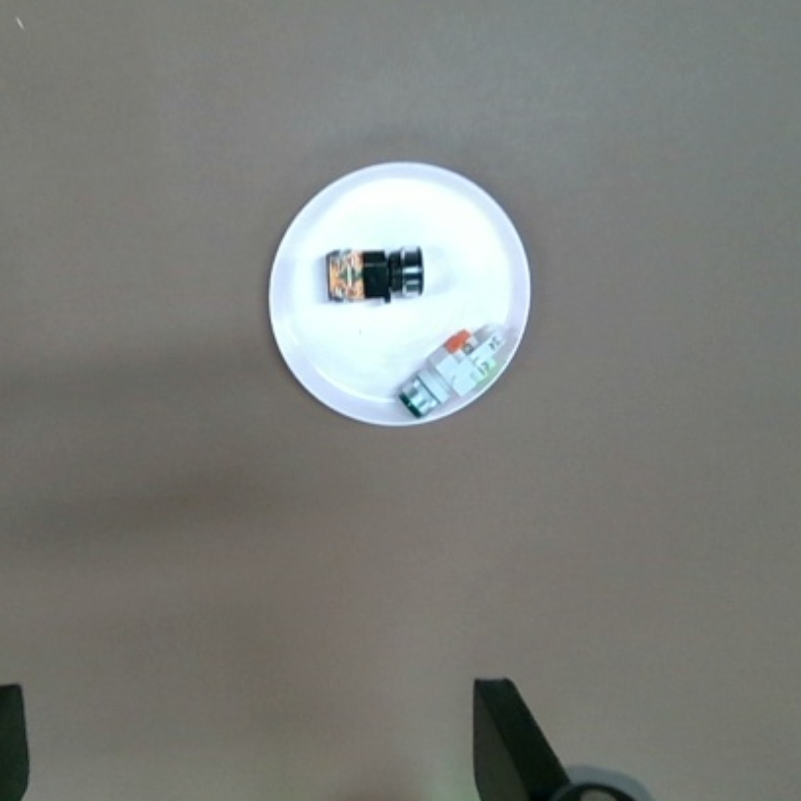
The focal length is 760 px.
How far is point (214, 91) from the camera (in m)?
0.524
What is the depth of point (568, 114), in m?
0.523
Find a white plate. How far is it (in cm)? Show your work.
Pixel: (354, 352)
Endpoints: (399, 163), (399, 425)
Size in pixels = 425 - 163 = 262 px
Physical size ≈ 18.5 cm
Depth = focal length · physical size / size in pixels = 760 · 18.5 / 262 = 53.7 cm
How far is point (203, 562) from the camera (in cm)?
60.9
